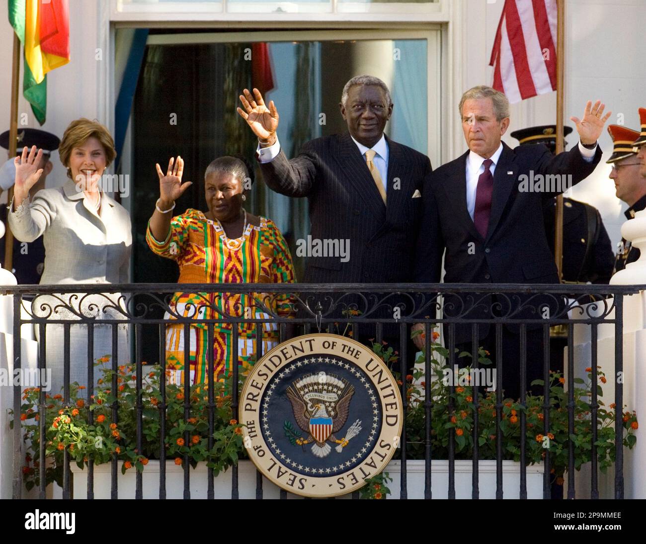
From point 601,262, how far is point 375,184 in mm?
2708

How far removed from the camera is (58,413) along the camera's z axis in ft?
39.0

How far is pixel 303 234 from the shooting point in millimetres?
16500

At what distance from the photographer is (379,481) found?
11.7 meters

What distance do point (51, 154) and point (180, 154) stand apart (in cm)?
111

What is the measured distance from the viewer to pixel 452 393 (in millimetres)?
11953

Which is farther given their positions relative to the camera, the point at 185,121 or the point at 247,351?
the point at 185,121

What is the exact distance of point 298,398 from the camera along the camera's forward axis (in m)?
11.9

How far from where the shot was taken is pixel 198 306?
1258cm

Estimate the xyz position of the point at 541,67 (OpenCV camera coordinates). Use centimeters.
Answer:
(141, -131, 1525)

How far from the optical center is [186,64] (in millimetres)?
16562

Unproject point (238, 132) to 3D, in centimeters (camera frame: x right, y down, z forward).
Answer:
(-59, -97, 1652)

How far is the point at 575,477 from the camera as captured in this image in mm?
13203

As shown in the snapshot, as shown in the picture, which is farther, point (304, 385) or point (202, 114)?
point (202, 114)

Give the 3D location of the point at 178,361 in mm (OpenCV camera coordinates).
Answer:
(-787, 488, 12906)

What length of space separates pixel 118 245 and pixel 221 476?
2.35m

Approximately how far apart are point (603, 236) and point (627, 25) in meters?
1.53

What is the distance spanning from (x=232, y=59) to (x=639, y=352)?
5369mm

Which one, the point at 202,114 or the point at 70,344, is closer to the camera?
the point at 70,344

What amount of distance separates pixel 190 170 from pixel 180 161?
3630 mm
